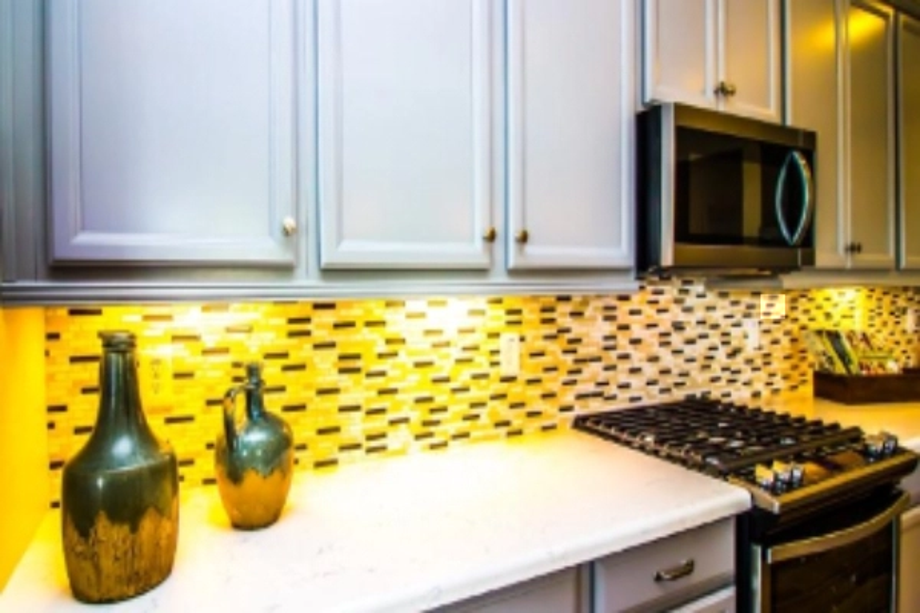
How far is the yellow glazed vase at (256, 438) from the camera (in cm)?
103.6
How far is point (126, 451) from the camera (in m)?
0.826
